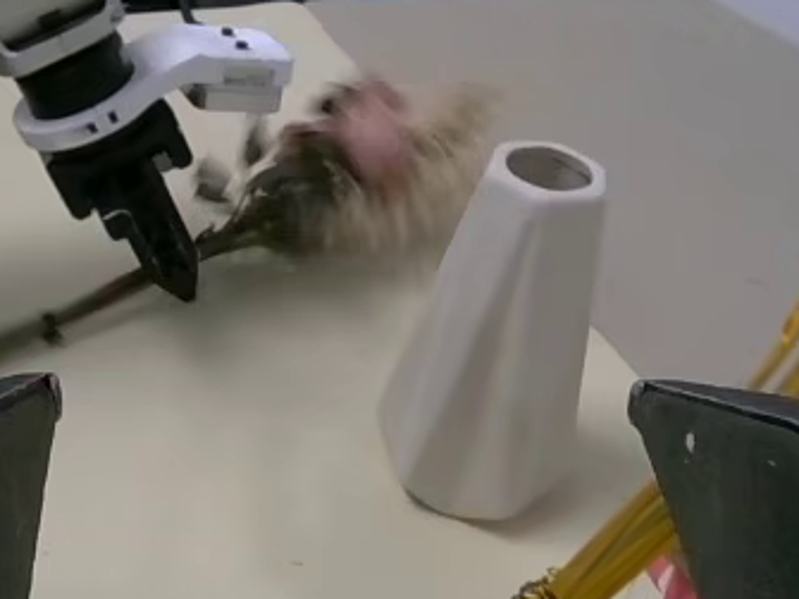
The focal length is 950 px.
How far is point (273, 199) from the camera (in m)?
0.467
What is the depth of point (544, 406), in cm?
34.1
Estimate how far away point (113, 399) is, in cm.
40.5
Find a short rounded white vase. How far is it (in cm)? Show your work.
Pixel: (482, 394)
Endpoints: (464, 515), (514, 144)
Span in the image = sqrt((514 - 464)^2 + (515 - 144)^2) = 374 px
Physical span: about 14.0 cm
Depth = focal length * physical span / span in the image = 950 * 14.0 / 374 = 35.6 cm
